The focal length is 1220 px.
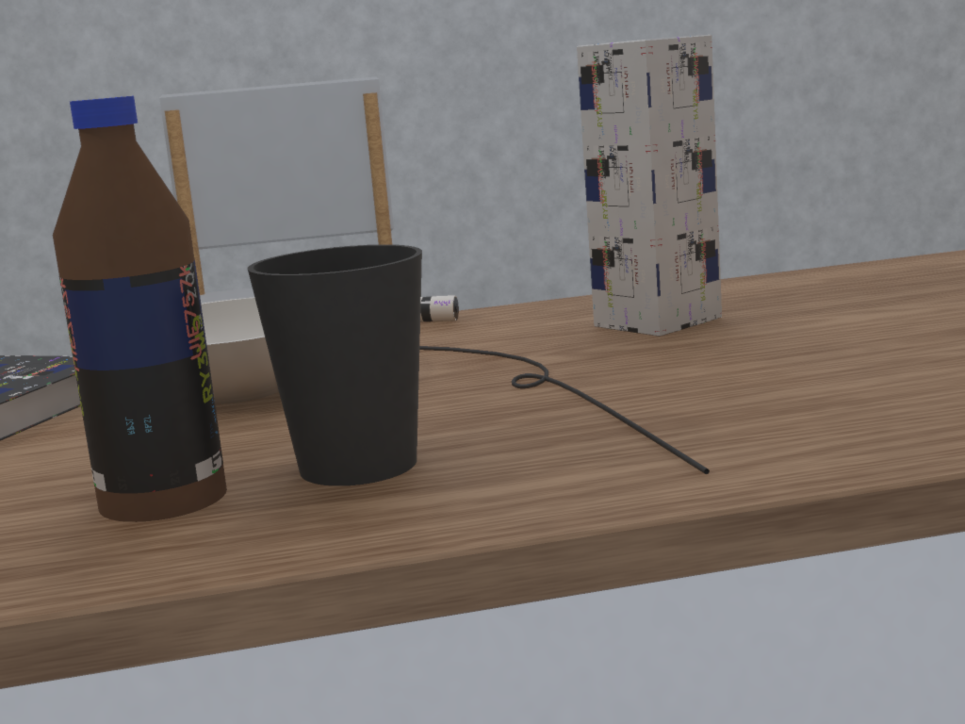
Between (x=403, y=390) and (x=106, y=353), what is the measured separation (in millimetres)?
148

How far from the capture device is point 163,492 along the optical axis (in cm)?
60.0

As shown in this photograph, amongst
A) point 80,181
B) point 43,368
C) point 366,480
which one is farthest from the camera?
point 43,368

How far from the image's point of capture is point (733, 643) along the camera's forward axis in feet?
5.887

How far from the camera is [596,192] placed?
91.2cm

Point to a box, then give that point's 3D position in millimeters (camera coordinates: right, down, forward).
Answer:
(651,183), at (121, -128, 869)

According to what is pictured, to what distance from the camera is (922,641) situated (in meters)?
1.753

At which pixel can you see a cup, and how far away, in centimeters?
(345,356), 60.4 centimeters

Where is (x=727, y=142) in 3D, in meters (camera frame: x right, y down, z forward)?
(0.796, -0.710, 3.944)

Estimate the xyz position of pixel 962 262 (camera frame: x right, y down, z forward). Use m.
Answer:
(0.425, -0.088, 1.076)

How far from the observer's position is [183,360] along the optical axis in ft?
1.954

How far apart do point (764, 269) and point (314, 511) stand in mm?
3628

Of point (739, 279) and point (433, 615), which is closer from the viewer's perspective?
point (433, 615)

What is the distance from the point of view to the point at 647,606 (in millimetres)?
1936

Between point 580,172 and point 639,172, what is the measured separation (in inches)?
121.27

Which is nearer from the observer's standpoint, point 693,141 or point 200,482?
point 200,482

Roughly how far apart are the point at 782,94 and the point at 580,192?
2.385ft

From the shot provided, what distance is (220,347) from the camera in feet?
2.488

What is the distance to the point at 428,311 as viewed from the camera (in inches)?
39.59
